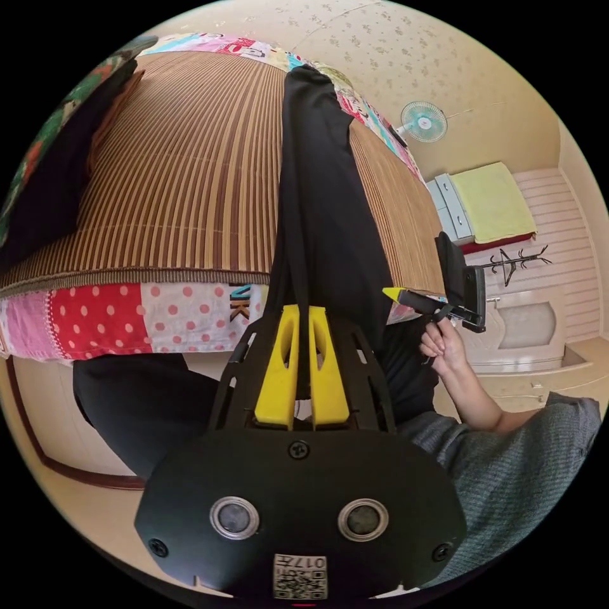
Depth check: which is nearer the camera, the surface at (408, 284) or the surface at (436, 177)?
the surface at (408, 284)

10 inches: is the surface at (252, 217) farther than that from the camera? Return a boolean.
false

What is the depth value of the surface at (249, 171)? Don't use digits.
seven inches

What's the distance from my viewpoint to the surface at (172, 311)? Don't use digits.
five inches

Tell me the distance from the camera to the surface at (412, 281). Don't use digits.
eighteen inches

Say the depth of the surface at (389, 224). Don't use digits.
sixteen inches

